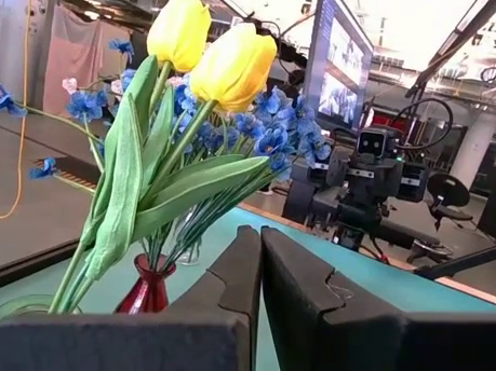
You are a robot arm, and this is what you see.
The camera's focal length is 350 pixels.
- Based on the image, is the yellow bud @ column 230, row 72 less than 3 in across?
- yes
- Which direction, right or left, gets the red vase over to the blue flower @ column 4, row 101?
- left
- Which horizontal direction does the blue flower take toward the yellow bud in this image, right or left?
- right
- Tell me whether the yellow bud has to head closer to the camera or farther from the camera to reach the blue flower.
- farther
- Would a robot that picked up the yellow bud and carried it to the red vase need to move it farther from the camera or closer to the camera?
- farther
- Relative to the photo, should the red vase be pushed down or up so it arrives at the yellow bud?
- up
